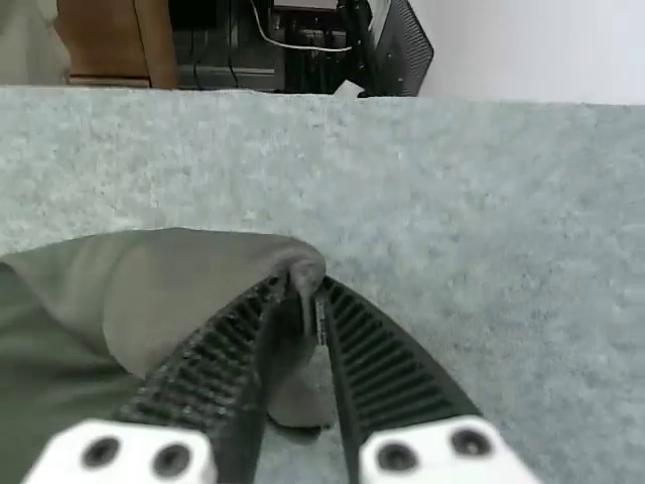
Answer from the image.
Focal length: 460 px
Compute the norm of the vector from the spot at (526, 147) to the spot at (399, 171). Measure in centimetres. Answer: 10.1 cm
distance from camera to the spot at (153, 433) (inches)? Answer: 3.0 in
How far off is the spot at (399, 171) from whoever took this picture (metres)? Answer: 0.297 m
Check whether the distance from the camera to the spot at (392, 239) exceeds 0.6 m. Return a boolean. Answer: false
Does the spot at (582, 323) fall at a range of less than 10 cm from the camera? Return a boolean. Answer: false
